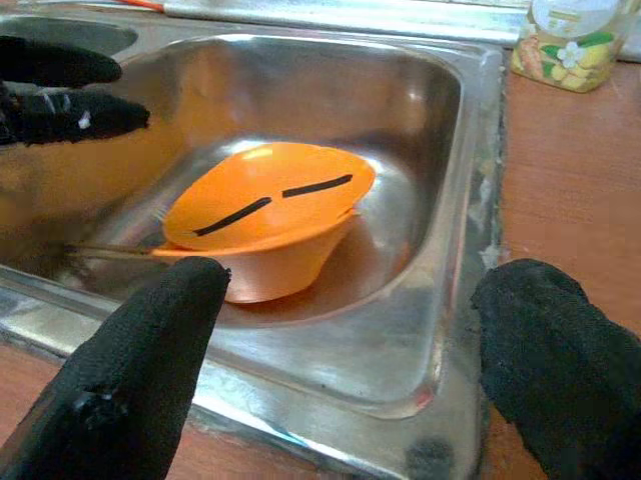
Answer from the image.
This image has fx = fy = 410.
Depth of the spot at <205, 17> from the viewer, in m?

Its depth is about 0.516 metres.

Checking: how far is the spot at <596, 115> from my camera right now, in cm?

The spot at <596, 115> sits about 30.4 centimetres away.

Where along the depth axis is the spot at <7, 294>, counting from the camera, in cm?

Estimated at 18.1 centimetres.

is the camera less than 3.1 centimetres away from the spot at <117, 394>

no

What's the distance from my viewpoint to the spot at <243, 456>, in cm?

Roughly 12.5 centimetres from the viewpoint.

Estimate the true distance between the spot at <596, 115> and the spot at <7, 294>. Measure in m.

Somewhere around 0.391 metres.

